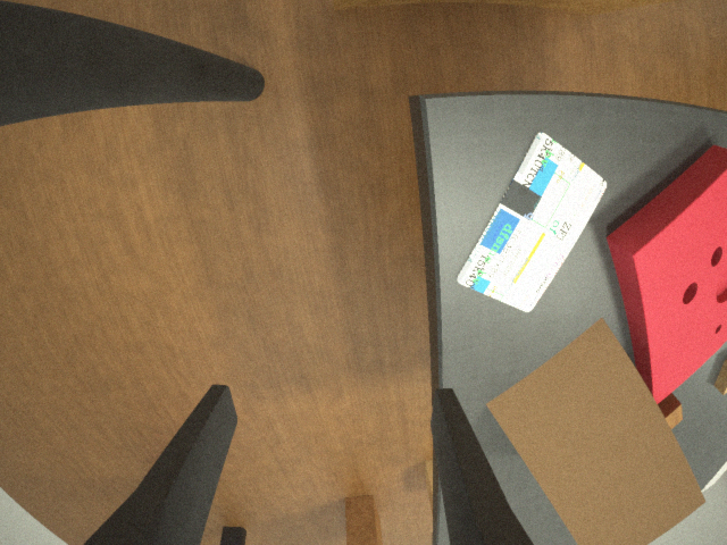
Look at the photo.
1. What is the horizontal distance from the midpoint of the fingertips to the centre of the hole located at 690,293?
approx. 227 mm
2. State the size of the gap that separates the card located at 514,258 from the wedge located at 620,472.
approx. 48 mm
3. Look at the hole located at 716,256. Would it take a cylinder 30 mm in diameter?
no
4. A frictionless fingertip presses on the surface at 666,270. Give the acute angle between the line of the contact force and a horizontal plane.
approx. 90°
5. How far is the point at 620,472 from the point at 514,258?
approx. 173 mm
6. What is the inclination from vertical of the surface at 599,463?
approx. 46°
